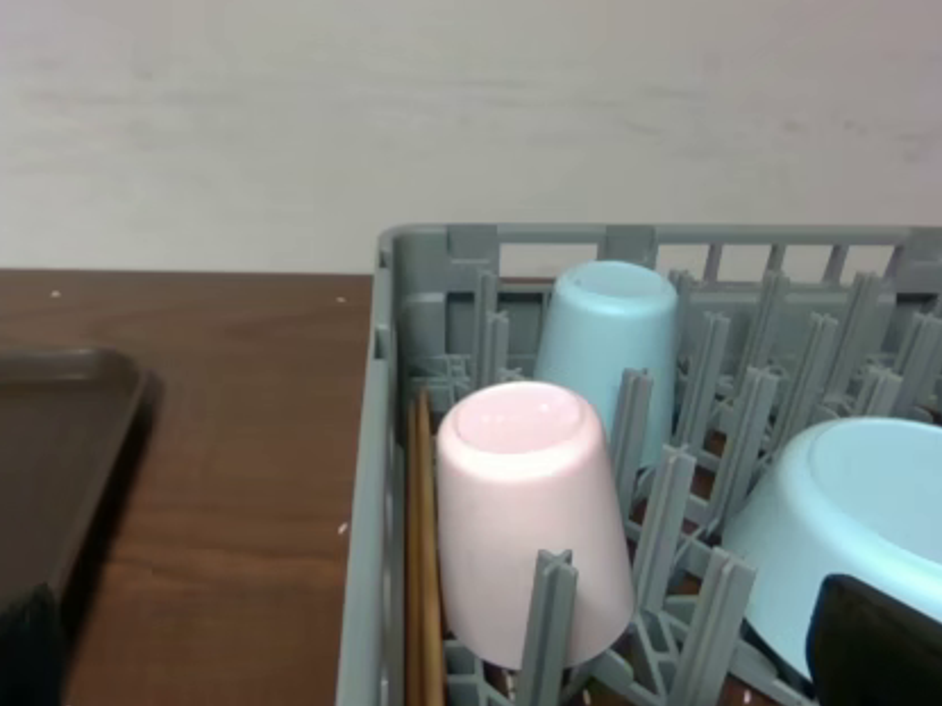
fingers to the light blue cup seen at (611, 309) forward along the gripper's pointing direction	236mm
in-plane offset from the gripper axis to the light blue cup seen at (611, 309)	right 76mm, then down 38mm
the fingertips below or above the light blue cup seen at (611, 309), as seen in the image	below
